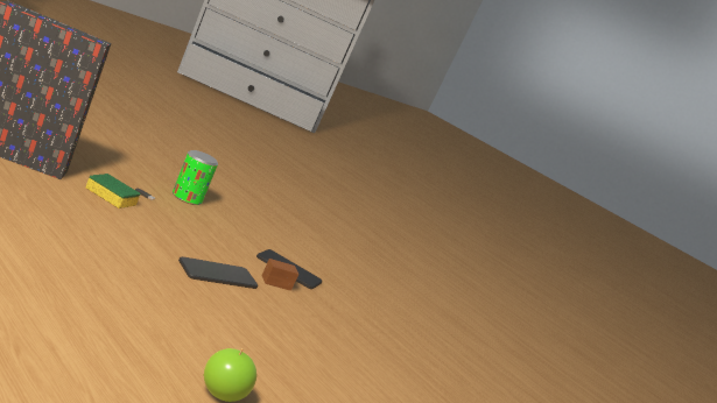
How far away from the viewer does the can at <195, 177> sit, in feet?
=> 5
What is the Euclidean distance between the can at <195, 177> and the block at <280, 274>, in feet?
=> 1
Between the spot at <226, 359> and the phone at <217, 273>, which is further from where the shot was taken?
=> phone at <217, 273>
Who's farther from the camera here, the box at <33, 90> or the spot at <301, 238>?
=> spot at <301, 238>
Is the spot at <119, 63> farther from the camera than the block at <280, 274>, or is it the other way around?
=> spot at <119, 63>
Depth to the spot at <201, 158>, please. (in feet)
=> 5
